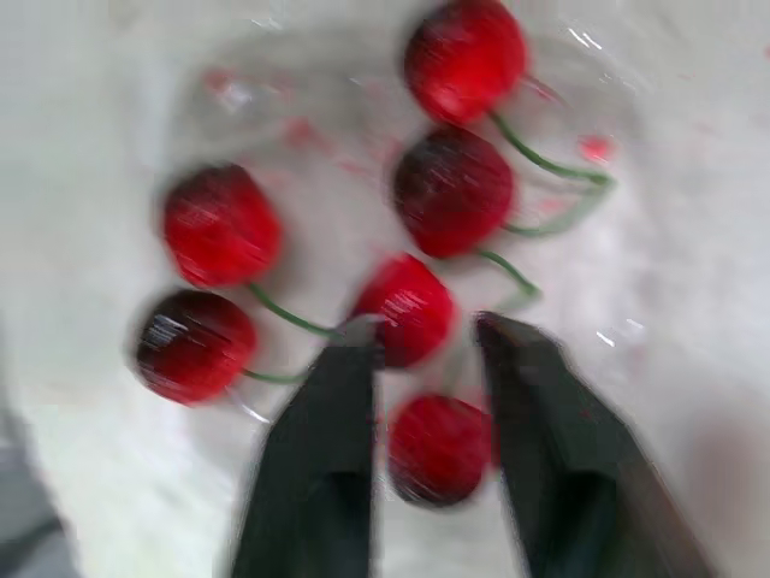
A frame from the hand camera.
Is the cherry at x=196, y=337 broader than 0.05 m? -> no
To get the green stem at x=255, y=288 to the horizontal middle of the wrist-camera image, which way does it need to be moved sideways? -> right
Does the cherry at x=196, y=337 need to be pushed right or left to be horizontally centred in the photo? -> right
